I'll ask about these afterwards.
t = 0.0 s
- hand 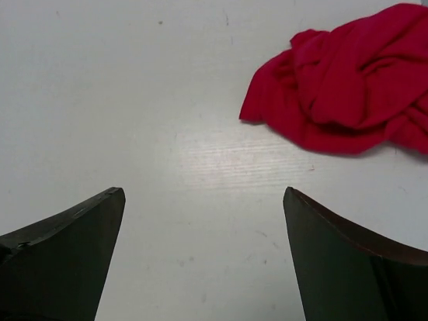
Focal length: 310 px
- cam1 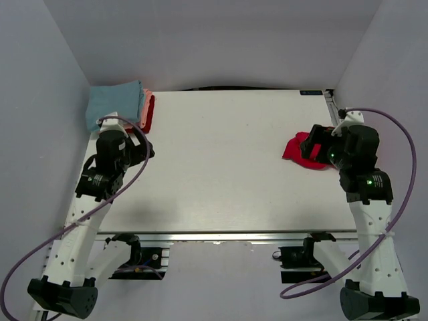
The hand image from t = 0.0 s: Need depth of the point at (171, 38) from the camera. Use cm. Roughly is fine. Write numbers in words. forty-nine centimetres
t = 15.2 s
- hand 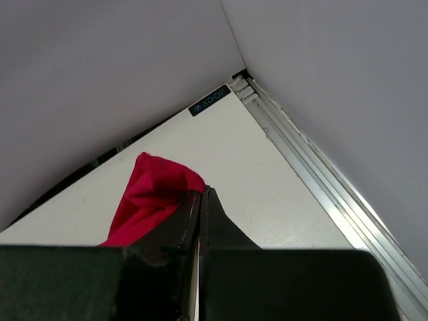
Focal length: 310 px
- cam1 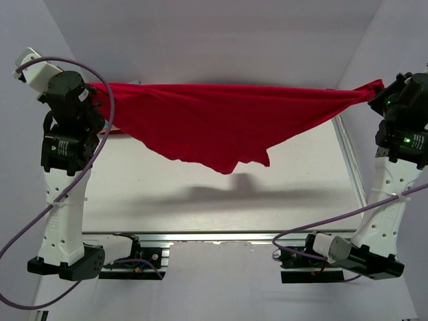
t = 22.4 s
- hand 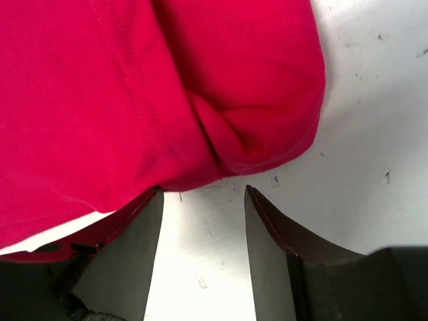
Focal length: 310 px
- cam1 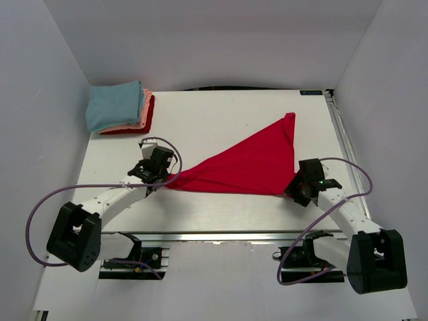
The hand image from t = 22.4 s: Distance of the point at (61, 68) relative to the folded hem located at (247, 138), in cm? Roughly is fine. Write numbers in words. ten centimetres
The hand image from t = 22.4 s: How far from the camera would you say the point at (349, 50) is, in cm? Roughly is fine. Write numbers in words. twelve centimetres
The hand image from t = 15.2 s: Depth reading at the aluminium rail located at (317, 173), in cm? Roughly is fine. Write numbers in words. sixty centimetres
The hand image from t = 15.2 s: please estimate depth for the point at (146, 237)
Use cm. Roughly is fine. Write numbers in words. eight centimetres
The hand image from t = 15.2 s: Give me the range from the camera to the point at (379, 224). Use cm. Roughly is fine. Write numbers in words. fifty-three centimetres
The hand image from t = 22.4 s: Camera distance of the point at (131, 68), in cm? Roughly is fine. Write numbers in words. thirteen centimetres
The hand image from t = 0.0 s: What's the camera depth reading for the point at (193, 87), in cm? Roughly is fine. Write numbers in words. forty-seven centimetres
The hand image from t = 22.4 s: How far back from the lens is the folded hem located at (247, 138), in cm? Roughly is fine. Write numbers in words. thirteen centimetres
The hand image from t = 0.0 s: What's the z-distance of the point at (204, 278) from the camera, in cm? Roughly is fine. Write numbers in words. forty-one centimetres
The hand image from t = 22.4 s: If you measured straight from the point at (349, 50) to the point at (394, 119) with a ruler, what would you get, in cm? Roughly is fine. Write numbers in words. four centimetres
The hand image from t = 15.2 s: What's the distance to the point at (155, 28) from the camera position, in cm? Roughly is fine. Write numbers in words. fifty-seven centimetres
